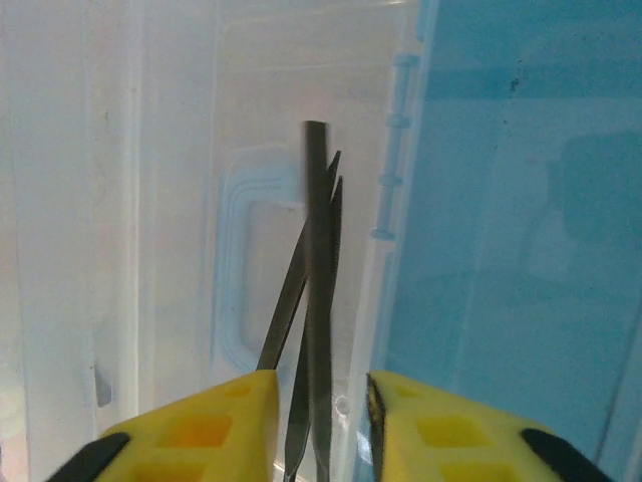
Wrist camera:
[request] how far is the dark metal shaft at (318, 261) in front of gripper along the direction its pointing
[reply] 2.4 centimetres
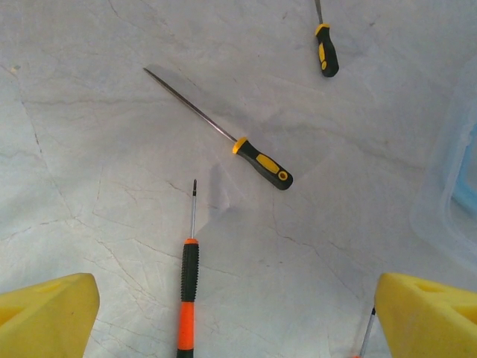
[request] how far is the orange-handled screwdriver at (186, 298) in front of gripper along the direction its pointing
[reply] 8.7 centimetres
